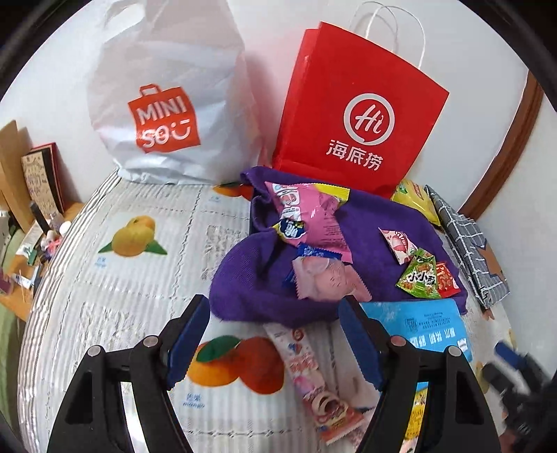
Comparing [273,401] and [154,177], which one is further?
[154,177]

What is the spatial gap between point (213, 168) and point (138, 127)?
0.12m

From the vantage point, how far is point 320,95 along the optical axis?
232 millimetres

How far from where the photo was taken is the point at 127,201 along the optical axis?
0.24 metres

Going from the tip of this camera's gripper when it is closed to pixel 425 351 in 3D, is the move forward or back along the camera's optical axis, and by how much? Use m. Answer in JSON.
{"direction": "back", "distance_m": 0.067}

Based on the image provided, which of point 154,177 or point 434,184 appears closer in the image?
point 154,177

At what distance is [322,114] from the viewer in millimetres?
254

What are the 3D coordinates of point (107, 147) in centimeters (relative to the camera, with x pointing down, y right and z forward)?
(-13.8, -24.3, 21.7)

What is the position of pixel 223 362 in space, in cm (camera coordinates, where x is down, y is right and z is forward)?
(9.9, -4.2, 15.3)

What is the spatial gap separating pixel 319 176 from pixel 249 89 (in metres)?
0.17

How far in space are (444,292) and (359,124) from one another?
0.911 feet

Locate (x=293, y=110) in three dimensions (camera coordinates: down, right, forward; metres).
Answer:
(-0.179, 0.025, 0.254)

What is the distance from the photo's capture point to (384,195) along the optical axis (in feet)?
1.15

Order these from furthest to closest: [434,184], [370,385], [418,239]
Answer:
[434,184] → [418,239] → [370,385]

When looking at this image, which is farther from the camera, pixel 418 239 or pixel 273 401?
pixel 418 239

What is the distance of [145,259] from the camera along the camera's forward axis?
0.647 ft

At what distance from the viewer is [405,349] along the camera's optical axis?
63mm

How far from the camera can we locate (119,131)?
0.20 metres

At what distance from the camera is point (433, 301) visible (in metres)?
0.17

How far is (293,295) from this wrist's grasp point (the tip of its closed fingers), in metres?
0.08

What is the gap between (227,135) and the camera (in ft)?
0.79

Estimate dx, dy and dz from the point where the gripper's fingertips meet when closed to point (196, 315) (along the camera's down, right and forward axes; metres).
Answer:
(0.000, -0.036, -0.039)

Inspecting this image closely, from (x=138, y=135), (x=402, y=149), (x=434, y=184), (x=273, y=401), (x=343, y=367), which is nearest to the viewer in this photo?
(x=273, y=401)

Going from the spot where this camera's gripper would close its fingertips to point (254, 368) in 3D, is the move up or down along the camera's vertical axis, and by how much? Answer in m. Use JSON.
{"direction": "down", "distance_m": 0.071}

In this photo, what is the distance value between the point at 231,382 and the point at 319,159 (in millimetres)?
309

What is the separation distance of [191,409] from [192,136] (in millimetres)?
283

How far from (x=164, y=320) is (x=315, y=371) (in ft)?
0.45
